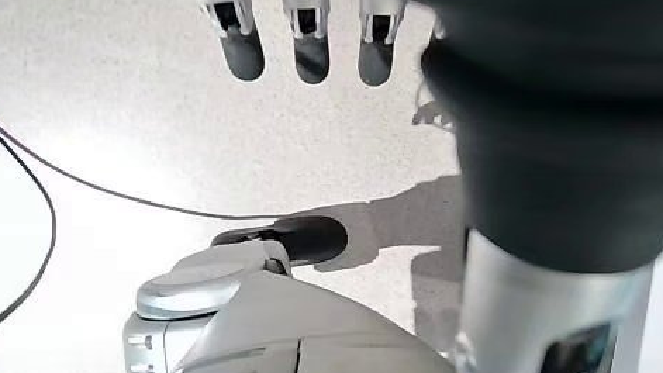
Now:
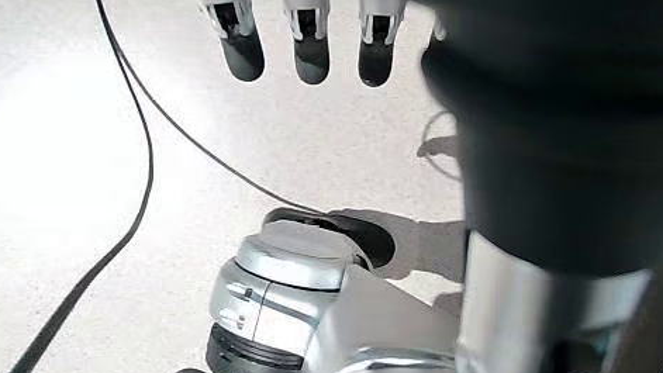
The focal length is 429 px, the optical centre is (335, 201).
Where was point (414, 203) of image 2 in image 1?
[349, 184]
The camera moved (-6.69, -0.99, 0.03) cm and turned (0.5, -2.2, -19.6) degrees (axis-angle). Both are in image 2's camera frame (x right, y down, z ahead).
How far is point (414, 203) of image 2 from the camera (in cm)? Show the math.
Match in image 1: (349, 184)
Lens distortion: small
Corrected for the turn = (349, 184) rotated by (-0.5, 2.2, 19.6) degrees = (369, 196)
Disparity in x = 369 − 414 = -45 px
Pixels from centre = 369 − 335 = 34 px
Depth = (focal length × move right − pixels from centre × move ahead) ÷ disparity = (429 × (-6.69) − 34 × 0.03) ÷ (-45) = (-2870.01 − 1.02) ÷ (-45) = -2871.03 ÷ (-45) = 63.8 cm
